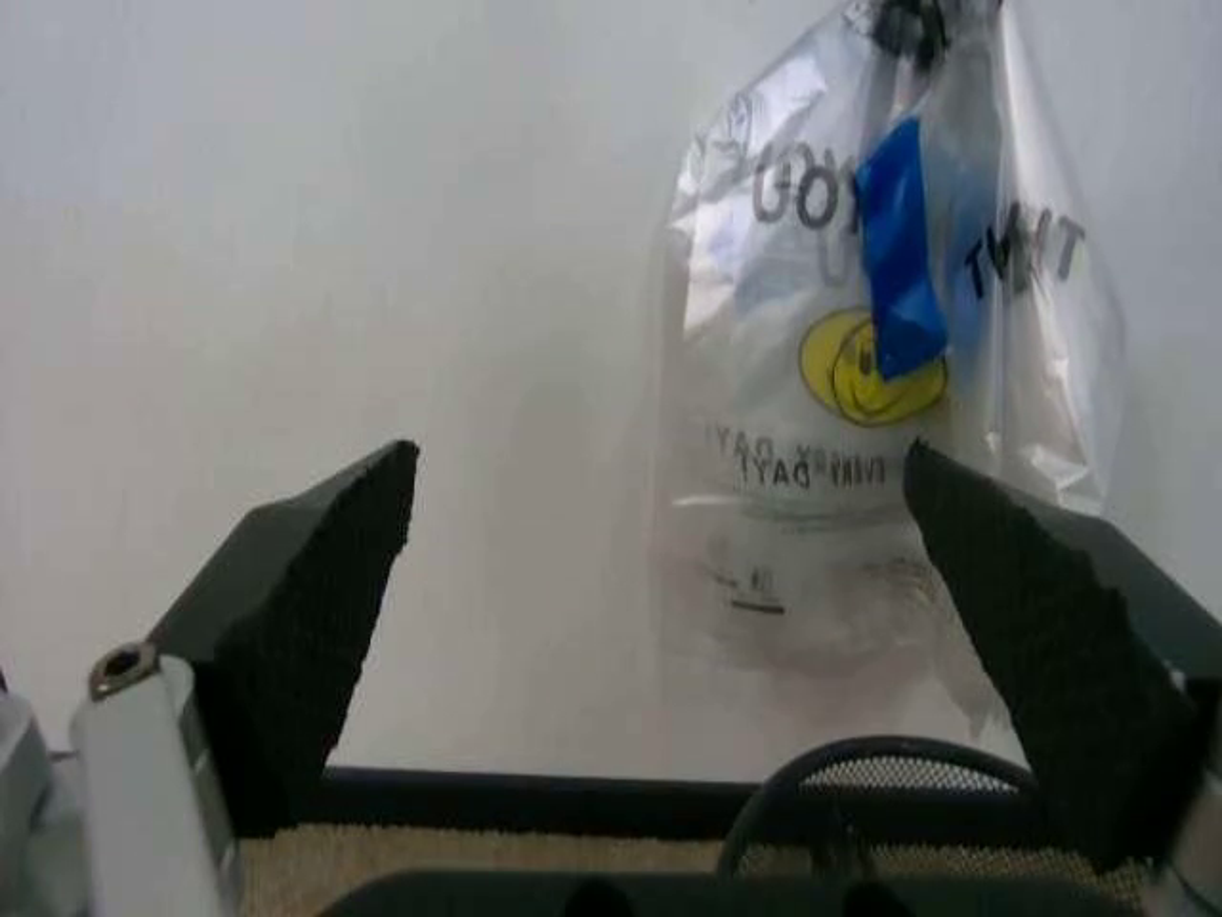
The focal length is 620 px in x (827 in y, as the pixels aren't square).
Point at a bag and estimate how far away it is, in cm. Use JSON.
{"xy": [888, 281], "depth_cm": 42.1}
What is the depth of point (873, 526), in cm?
47.2
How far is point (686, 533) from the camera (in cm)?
44.2
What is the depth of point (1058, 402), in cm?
36.7
